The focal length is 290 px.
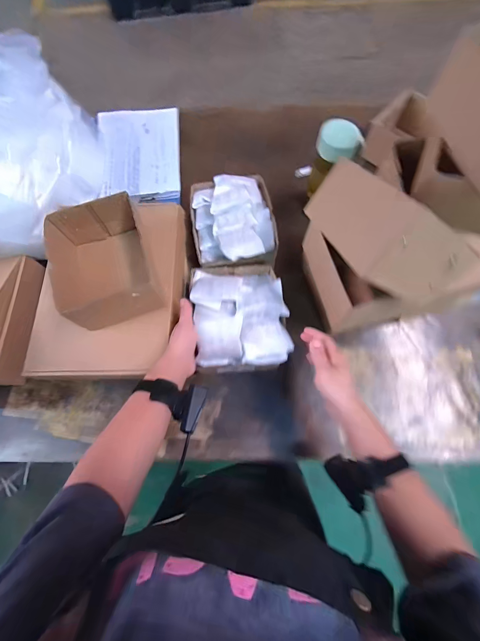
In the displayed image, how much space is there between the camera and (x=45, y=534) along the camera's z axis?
0.261 meters

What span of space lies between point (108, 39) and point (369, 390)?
81.86 inches

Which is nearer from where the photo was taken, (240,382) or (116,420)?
(116,420)

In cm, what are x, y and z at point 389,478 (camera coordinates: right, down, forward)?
(18.3, 19.3, 35.1)

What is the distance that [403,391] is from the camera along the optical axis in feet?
1.809

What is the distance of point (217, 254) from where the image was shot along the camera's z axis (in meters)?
0.573

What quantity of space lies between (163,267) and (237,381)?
0.879 ft

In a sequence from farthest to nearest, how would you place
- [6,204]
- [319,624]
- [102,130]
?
[102,130] → [6,204] → [319,624]

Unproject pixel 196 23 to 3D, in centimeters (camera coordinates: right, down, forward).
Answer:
(-24.2, -164.1, 158.5)

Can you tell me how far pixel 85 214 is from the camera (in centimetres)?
51.6

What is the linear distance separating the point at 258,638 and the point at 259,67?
7.840 feet

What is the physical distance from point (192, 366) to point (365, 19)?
248.1cm

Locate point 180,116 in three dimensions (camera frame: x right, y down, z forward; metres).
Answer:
(-0.160, -0.545, 0.767)

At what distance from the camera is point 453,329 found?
569 millimetres

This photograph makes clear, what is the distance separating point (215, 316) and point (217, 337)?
42mm

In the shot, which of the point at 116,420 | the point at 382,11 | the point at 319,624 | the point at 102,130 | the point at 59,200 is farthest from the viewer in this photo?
the point at 382,11

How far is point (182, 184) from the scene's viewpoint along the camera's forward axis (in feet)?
2.301

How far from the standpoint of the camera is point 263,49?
1.770 m

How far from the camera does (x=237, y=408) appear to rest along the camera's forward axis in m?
0.560

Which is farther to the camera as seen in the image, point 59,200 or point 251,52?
point 251,52

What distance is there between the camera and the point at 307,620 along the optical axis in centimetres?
19.7

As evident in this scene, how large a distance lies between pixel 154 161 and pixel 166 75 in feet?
4.477

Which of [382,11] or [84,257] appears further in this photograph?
[382,11]
